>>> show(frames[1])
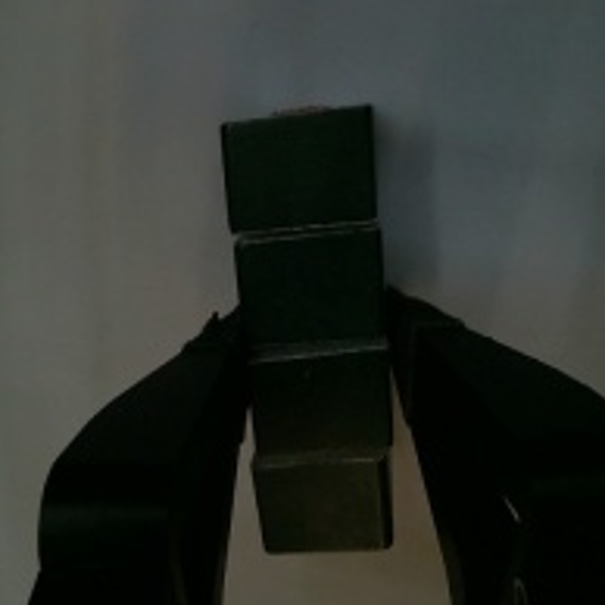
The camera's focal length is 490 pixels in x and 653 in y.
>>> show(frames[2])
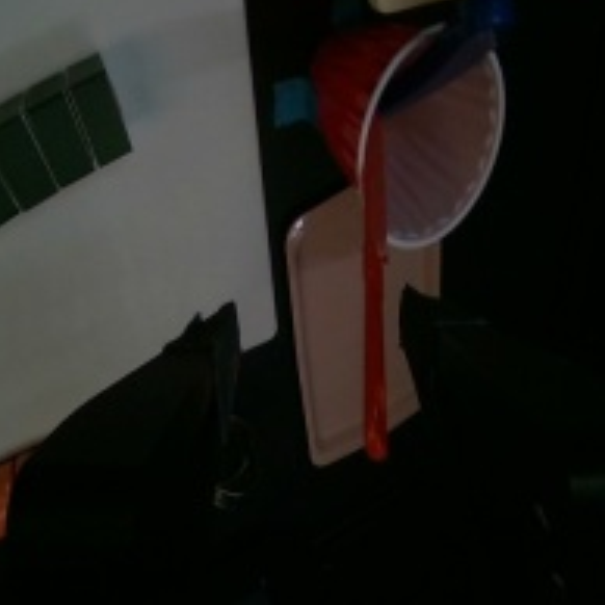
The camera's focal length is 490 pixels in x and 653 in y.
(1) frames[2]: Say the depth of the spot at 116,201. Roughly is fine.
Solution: Around 0.32m
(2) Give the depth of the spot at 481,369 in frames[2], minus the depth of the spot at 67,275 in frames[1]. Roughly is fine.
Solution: -0.09m
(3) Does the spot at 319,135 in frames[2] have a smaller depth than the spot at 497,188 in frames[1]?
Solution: No
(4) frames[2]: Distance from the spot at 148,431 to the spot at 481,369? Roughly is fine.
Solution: Around 0.06m
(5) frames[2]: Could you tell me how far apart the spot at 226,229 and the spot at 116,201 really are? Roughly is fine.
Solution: Around 0.08m
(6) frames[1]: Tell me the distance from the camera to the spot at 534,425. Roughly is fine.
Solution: Around 0.08m
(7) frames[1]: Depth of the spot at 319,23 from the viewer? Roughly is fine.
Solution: Around 0.15m
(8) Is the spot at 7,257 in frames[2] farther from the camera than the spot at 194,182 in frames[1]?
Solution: Yes
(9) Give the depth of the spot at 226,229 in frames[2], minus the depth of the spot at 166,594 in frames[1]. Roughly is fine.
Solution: 0.29m
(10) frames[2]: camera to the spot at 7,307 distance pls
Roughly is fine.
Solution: Around 0.32m
